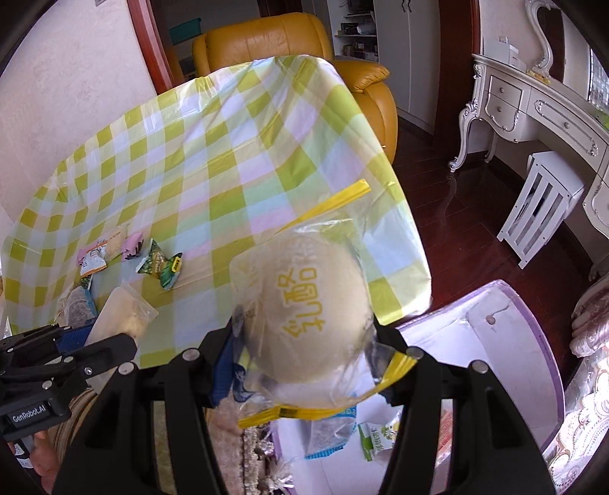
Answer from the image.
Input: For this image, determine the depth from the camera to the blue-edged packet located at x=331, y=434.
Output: 20.9 cm.
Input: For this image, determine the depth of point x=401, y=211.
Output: 22.2 cm.
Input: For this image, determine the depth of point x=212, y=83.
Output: 46.6 cm.
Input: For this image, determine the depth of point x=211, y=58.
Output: 94.2 cm.
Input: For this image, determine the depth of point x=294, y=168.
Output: 32.7 cm.
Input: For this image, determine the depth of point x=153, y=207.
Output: 36.9 cm.
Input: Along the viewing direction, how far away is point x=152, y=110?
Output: 44.9 cm.
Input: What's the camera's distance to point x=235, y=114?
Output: 43.6 cm.
